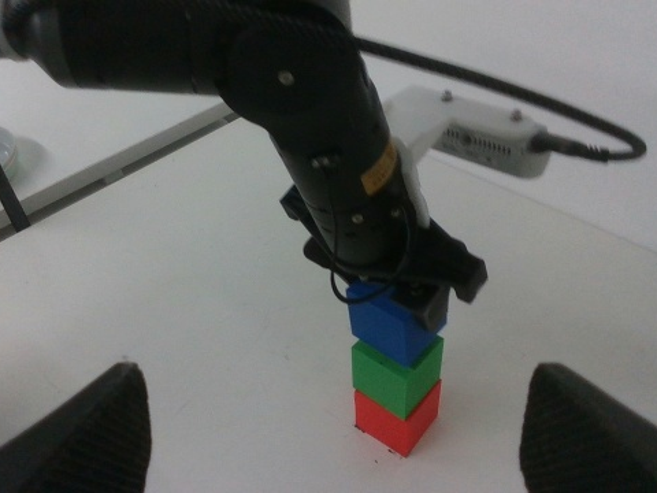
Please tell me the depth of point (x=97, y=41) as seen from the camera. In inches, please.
9.2 in, roughly.

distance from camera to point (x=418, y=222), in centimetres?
It's about 34.2 cm away.

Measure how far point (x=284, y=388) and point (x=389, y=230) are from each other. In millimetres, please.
Roughly 278 mm.

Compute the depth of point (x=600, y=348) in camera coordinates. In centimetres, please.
Roughly 60.1 cm.

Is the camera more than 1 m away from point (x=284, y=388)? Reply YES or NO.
NO.

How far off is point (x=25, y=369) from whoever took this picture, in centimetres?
Somewhere near 57.7 cm.

